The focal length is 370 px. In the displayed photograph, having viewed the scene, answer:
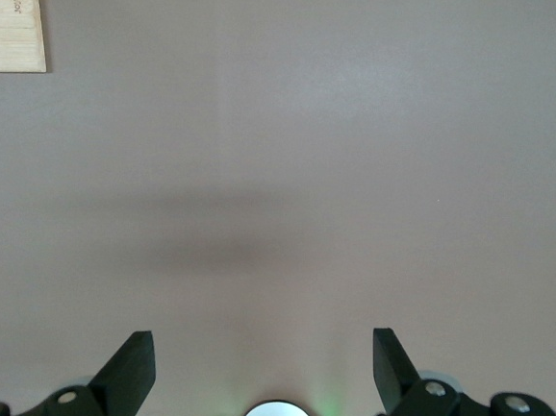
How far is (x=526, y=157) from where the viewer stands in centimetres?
60.5

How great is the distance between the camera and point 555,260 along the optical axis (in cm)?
64.0

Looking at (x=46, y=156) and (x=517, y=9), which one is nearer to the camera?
(x=517, y=9)

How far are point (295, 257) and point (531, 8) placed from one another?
0.550 m

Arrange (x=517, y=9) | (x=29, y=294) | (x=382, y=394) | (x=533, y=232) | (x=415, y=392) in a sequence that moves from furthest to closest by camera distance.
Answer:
(x=29, y=294) > (x=533, y=232) > (x=517, y=9) > (x=382, y=394) > (x=415, y=392)

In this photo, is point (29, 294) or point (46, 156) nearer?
point (46, 156)

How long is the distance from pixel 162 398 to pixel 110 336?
0.158 m

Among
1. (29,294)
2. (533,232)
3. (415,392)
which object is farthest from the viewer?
(29,294)

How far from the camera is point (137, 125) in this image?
0.620 meters

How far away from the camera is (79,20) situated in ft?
1.933

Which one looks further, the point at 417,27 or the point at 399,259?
the point at 399,259

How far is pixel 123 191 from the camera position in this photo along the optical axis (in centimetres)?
64.5

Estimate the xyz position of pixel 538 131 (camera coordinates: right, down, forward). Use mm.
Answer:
(431, -128, 596)

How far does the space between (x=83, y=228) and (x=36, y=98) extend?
0.228 meters

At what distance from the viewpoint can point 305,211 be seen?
25.22 inches

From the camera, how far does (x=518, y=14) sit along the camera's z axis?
1.838 ft

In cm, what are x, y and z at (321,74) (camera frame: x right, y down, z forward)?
(7.1, -21.5, 59.2)

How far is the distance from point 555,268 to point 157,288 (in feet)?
2.339

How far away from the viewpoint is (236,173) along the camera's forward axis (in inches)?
24.83

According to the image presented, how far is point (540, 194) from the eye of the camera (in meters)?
0.617

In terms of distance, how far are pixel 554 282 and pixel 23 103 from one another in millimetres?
967

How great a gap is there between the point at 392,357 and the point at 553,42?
26.49 inches

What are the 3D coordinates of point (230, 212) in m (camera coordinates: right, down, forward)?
(-0.082, 0.008, 0.646)
